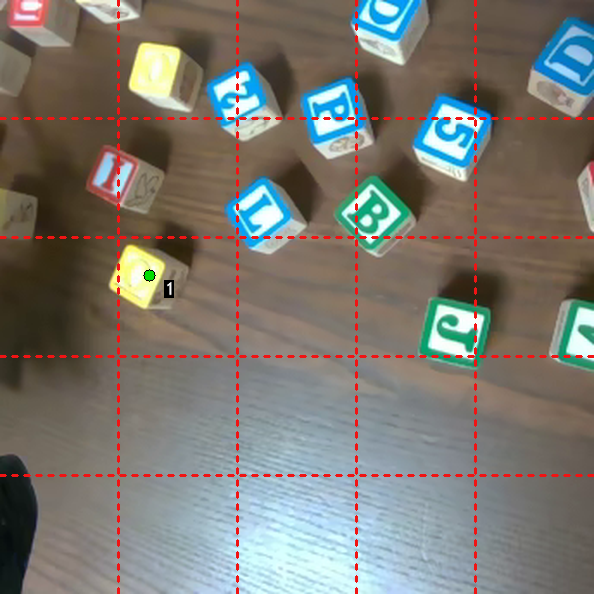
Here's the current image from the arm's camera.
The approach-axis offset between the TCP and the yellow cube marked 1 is 0.227 m.
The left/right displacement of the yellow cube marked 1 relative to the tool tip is 0.089 m left.
